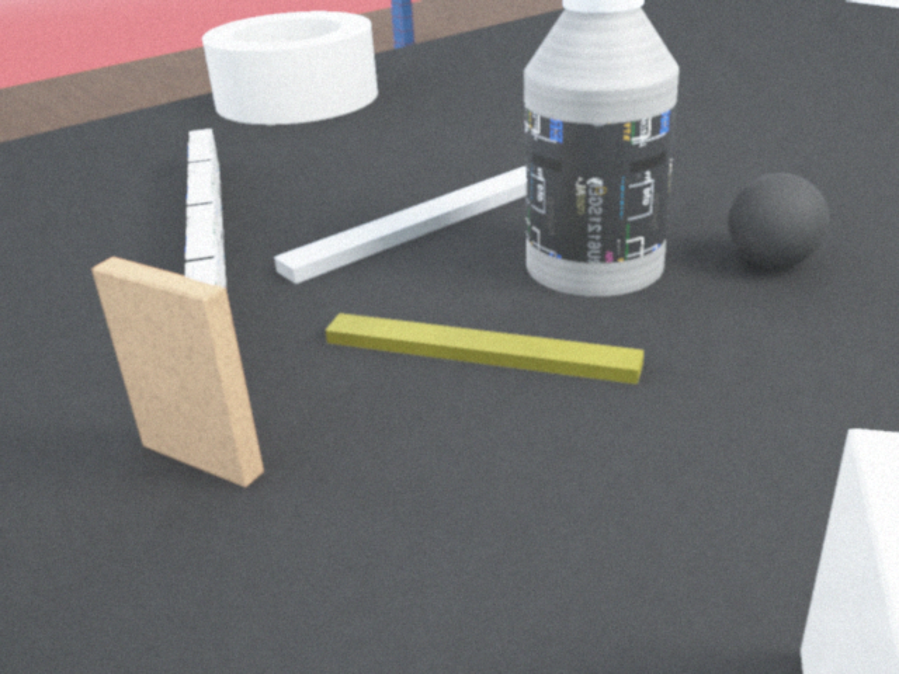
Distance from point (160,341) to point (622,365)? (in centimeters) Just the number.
15.5
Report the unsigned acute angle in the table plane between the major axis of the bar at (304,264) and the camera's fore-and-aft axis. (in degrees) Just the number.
53
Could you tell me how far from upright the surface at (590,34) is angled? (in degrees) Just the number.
35
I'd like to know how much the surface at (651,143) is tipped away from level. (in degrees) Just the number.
90
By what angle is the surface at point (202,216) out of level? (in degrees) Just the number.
0
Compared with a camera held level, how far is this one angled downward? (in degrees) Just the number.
31
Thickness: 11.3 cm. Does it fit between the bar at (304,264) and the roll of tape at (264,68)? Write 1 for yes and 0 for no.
1
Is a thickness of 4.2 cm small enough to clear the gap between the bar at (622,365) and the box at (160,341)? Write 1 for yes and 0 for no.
1
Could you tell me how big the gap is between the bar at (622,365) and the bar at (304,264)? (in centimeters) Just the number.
4.7
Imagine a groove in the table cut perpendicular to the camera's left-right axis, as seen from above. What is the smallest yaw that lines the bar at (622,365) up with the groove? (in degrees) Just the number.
70
